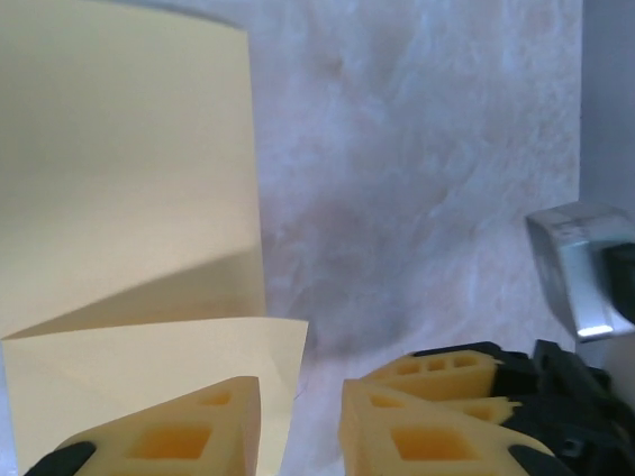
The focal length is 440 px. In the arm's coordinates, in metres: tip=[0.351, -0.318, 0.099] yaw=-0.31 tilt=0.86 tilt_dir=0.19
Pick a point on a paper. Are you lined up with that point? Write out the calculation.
Paper: pixel (105, 112)
Going straight down, the gripper lands at: (129, 321)
Gap right in the image ≈ -0.006 m
Gap up in the image ≈ 0.069 m
Image right, in the arm's axes = (cos(yaw), sin(yaw)) = (cos(-0.31), sin(-0.31)) = (0.952, -0.305)
Image up, in the arm's axes = (-sin(yaw), cos(yaw)) = (0.305, 0.952)
Move = gap right × image right + gap up × image up = -0.006 × (0.952, -0.305) + 0.069 × (0.305, 0.952) = (0.015, 0.068) m
Goal = tip + move = (0.351, -0.318) + (0.015, 0.068) = (0.366, -0.250) m
Length of the move = √(0.015² + 0.068²) = 0.070 m
Lined up (within 0.02 m)? 0.070 ≥ 0.02, so no
